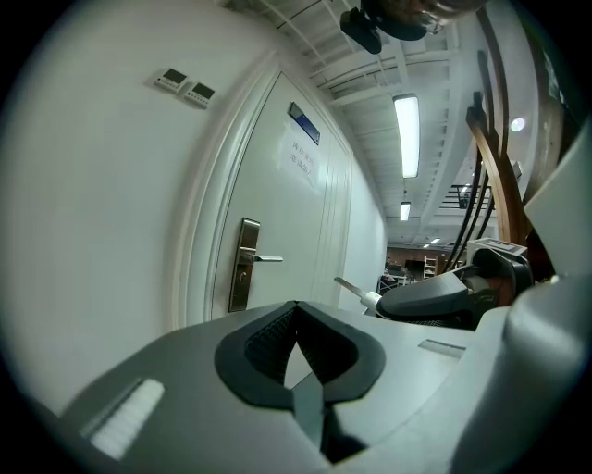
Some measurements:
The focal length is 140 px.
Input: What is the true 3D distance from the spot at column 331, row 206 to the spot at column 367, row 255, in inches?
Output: 55.3 in.
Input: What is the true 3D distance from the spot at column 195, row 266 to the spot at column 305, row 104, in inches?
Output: 38.9 in.
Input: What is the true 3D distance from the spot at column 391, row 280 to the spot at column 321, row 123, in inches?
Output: 146.1 in.
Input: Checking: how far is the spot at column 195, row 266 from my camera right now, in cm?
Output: 32.6 cm.
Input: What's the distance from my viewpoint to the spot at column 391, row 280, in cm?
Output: 304.4 cm.
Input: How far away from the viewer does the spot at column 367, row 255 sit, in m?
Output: 1.938 m.
